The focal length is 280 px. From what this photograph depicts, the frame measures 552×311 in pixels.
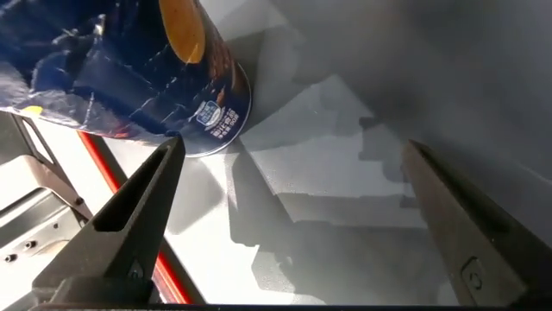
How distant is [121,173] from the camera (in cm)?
18.4

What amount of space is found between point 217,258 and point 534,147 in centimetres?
18.8

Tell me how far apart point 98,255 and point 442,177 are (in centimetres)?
10.5

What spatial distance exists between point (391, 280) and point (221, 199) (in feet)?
0.349

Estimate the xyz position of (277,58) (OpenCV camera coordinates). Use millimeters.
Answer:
(2, -63, 185)

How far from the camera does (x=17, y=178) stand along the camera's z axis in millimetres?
298

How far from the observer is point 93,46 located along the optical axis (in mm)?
66

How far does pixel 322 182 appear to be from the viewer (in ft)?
0.546

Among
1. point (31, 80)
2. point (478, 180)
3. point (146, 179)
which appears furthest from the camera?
point (478, 180)

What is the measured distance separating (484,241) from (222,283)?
0.136 m

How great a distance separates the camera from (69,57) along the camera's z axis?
65 mm

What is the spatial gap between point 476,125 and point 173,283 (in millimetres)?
199

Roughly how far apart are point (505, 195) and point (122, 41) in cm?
18.8

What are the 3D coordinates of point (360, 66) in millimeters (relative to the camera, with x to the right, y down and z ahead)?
(53, -55, 175)

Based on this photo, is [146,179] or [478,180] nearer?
[146,179]

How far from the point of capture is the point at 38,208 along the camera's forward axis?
1.001 ft

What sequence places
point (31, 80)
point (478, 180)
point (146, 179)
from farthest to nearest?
point (478, 180) → point (146, 179) → point (31, 80)

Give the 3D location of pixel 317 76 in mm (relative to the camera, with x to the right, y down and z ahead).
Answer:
(27, -50, 178)

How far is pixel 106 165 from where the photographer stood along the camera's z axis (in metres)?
0.184

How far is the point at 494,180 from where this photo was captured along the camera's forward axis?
0.153 meters

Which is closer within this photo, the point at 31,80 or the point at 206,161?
the point at 31,80

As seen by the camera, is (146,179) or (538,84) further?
(538,84)

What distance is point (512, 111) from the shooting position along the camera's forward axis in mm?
157
